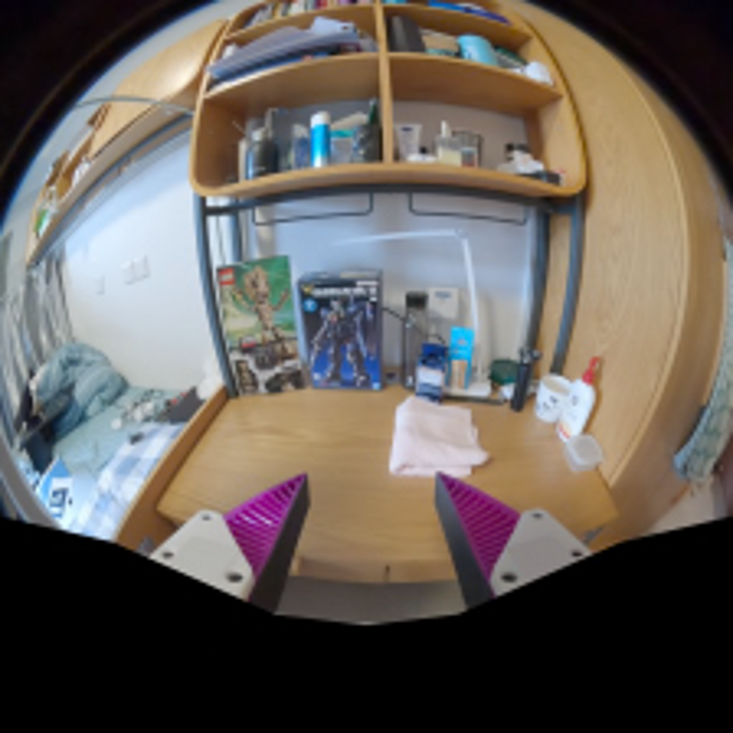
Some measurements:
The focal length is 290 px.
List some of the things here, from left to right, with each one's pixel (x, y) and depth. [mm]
black bottle: [263, 152]; 440 mm
blue model kit box: [341, 312]; 666 mm
wooden shelf: [341, 175]; 462 mm
clear plastic container: [341, 142]; 447 mm
pink cloth: [427, 440]; 522 mm
white desk lamp: [479, 387]; 724 mm
black bottle: [528, 355]; 586 mm
white mug: [551, 397]; 568 mm
white bottle: [580, 404]; 475 mm
clear plastic container: [584, 453]; 439 mm

